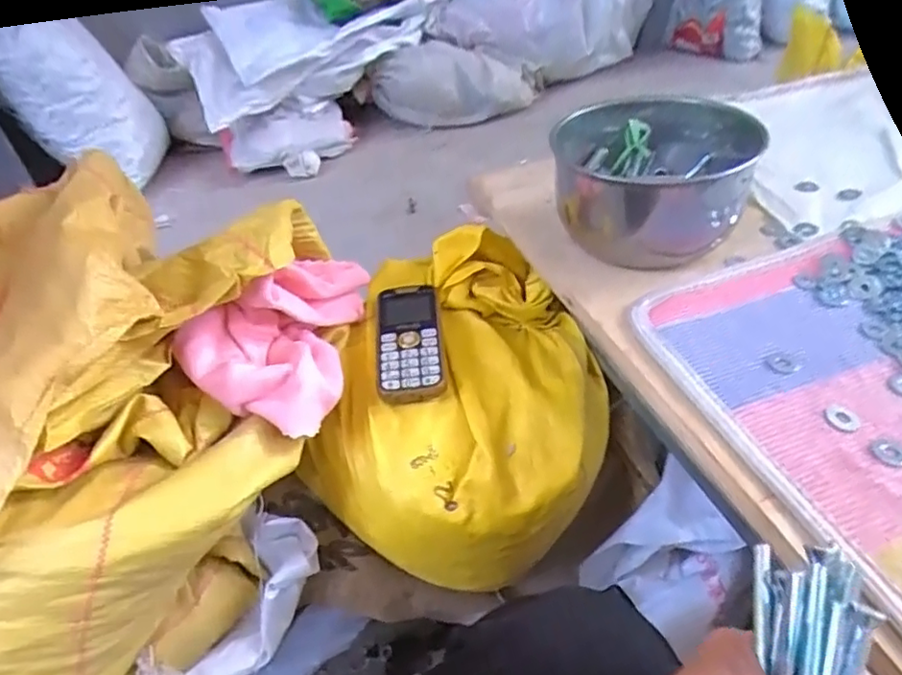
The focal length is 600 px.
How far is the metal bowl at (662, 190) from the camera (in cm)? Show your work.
Edge pixels: (549, 144), (769, 144)
True size ≈ 19.8 cm
Size in the image = 769 − 549 = 220 px
Distance from the camera = focal length × true size / size in the image = 600 × 19.8 / 220 = 54.0 cm
